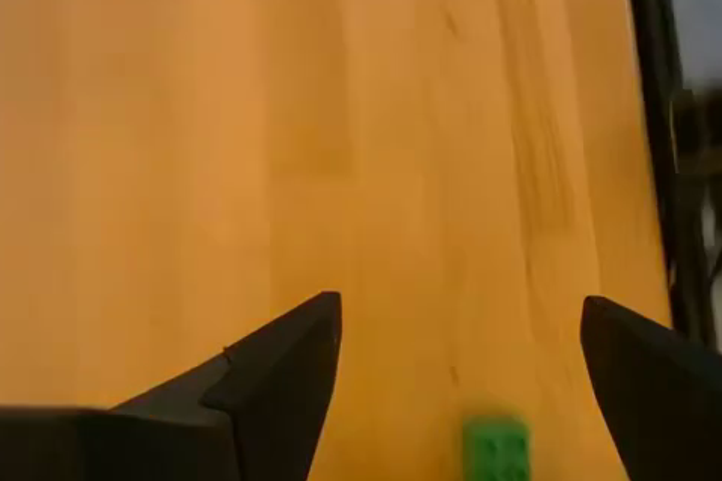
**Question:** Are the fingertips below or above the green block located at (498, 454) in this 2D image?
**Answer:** above

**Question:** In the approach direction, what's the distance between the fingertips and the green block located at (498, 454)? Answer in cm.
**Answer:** roughly 11.1cm

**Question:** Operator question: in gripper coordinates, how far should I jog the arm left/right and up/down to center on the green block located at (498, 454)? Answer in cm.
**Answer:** right 3.2cm / down 14.9cm

